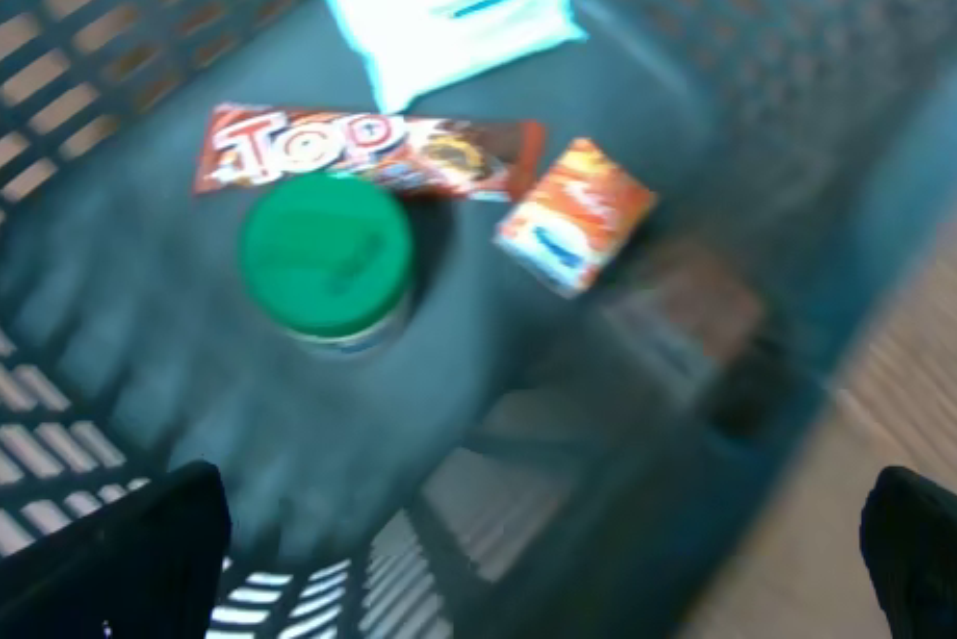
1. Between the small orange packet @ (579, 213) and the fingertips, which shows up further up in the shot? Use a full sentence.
The small orange packet @ (579, 213) is further up in the shot.
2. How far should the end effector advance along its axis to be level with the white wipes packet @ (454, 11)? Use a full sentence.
Along the tool axis, the white wipes packet @ (454, 11) sits beyond the tool tip by 33.7 cm.
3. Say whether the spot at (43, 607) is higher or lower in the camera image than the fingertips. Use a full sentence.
The spot at (43, 607) is lower in the camera image.
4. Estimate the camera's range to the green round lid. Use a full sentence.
The distance from the camera to the green round lid comes out to 26.7 cm.
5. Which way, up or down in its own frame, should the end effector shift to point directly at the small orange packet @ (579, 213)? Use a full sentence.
To aim directly at the small orange packet @ (579, 213), the end effector must shift, in its own frame, down.
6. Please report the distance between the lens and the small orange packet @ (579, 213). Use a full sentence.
The small orange packet @ (579, 213) appears at a camera distance of 34.9 cm.
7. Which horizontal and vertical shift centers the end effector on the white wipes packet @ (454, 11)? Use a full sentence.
The in-plane displacement between the gripper axis and the white wipes packet @ (454, 11) amounts to 5.0 cm to the left and 3.3 cm up.
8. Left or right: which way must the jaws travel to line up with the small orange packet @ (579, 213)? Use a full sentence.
The small orange packet @ (579, 213) is positioned to the gripper's right.
